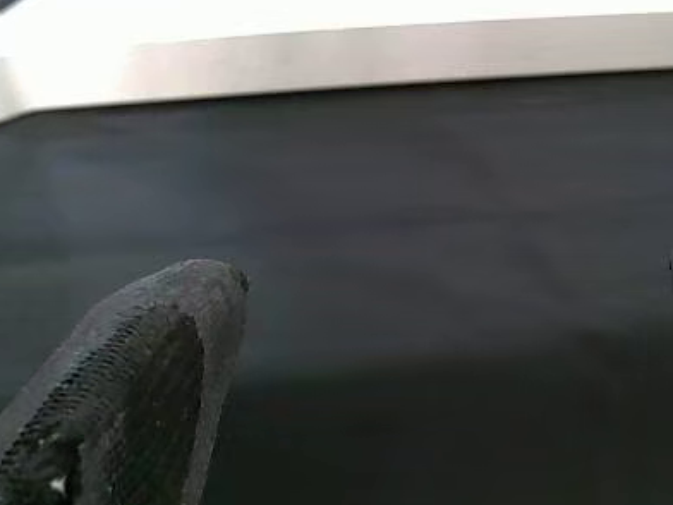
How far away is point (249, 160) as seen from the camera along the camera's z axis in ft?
1.065

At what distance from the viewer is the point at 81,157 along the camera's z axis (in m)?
0.338

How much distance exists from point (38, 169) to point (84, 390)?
0.290m

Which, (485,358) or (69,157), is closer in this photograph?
(485,358)

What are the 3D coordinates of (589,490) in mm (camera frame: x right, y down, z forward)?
(77, 72, 211)

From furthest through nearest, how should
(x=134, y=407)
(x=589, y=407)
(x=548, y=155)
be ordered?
1. (x=548, y=155)
2. (x=589, y=407)
3. (x=134, y=407)

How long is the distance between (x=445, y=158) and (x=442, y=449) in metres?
0.147

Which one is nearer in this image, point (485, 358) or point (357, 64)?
point (485, 358)

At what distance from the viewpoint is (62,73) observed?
373 millimetres

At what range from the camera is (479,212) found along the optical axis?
0.276 metres

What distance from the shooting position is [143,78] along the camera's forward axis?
14.94 inches

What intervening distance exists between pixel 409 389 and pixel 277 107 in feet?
0.684

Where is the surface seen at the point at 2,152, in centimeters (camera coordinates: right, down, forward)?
(-15.8, -4.9, 34.5)

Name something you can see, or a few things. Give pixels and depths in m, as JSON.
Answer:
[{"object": "white table", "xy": [368, 30], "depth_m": 0.374}]

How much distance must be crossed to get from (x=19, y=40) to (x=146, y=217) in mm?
140

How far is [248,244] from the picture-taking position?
0.267 meters

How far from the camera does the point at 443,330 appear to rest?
0.224 meters

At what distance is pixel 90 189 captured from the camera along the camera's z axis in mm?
311
